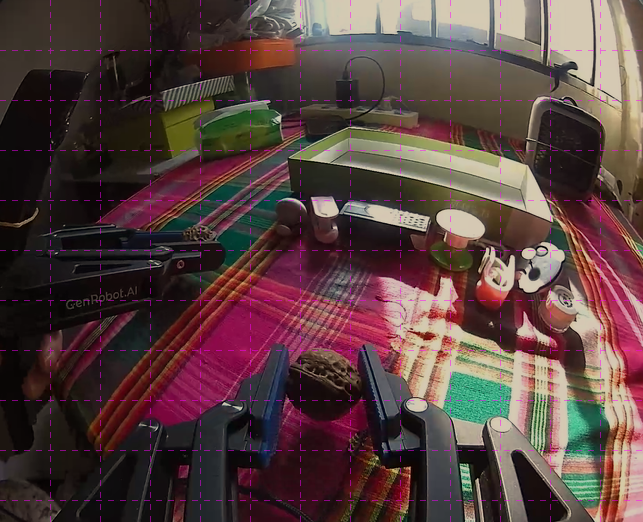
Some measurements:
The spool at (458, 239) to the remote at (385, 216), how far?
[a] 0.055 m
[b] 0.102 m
a
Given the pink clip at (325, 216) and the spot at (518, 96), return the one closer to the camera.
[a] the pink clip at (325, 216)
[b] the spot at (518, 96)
a
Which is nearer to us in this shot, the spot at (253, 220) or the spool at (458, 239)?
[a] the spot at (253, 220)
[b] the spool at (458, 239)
b
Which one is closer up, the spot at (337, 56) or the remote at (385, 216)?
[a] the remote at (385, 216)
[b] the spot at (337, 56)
a
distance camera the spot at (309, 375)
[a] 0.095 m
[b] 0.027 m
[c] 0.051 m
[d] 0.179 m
a
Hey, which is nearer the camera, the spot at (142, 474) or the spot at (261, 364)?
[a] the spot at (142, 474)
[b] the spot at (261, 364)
a
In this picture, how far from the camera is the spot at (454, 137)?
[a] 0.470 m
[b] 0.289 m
a
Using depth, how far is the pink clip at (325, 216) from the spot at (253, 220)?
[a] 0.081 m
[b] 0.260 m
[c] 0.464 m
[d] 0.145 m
a
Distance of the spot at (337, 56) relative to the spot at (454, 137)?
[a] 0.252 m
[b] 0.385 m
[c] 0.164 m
b
